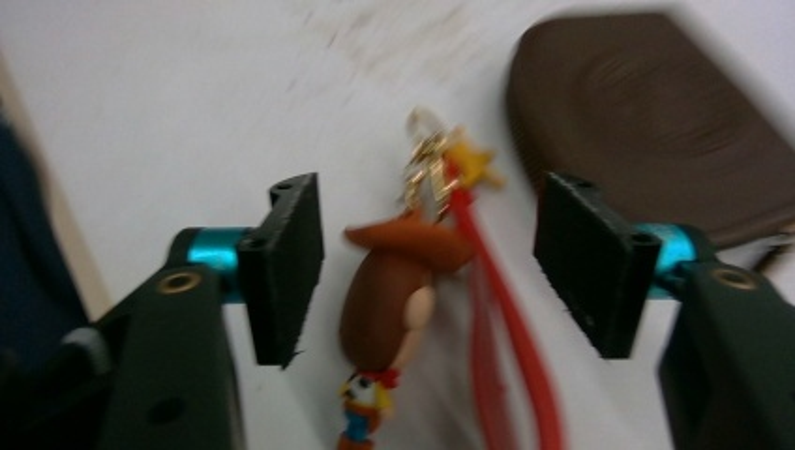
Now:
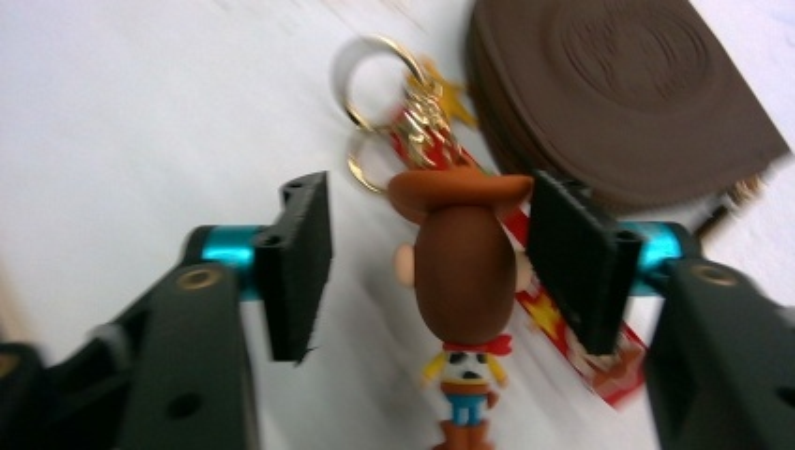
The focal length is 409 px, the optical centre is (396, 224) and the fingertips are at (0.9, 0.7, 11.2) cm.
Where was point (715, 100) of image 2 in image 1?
[746, 151]
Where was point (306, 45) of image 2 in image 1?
[351, 115]
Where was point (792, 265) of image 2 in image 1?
out of view
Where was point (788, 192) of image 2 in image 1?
out of view
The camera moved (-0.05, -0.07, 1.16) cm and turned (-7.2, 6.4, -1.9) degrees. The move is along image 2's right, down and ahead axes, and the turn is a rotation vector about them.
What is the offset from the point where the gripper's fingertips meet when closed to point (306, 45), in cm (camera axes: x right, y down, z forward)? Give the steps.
Match in image 1: (351, 115)
Lens distortion: small
Corrected for the turn = (351, 115) rotated by (7.2, -6.4, 1.9) degrees = (306, 53)
Parallax in y = 53 − 45 = 8 px, too small to triangulate
Depth ≈ 17.2 cm
Right of the camera = (x − centre x) × depth / focal length = (306 − 396) × 17.2 / 409 = -3.8 cm
Down from the camera = (y − centre y) × depth / focal length = (45 − 224) × 17.2 / 409 = -7.5 cm
Offset = (right, down, depth) − fingertips = (-3.8, -7.5, 17.2) − (0.9, 0.7, 11.2) = (-4.7, -8.2, 6.0) cm
Between the fingers? no
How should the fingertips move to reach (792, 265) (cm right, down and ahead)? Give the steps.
Match in image 1: out of view, so can't triangulate
Depth ≈ 14.8 cm
Right of the camera = (x − centre x) × depth / focal length = (792 − 396) × 14.8 / 409 = 14.3 cm
Down from the camera = (y − centre y) × depth / focal length = (265 − 224) × 14.8 / 409 = 1.5 cm
Offset = (right, down, depth) − fingertips = (14.3, 1.5, 14.8) − (0.9, 0.7, 11.2) = (13.4, 0.8, 3.6) cm
Between the fingers? no
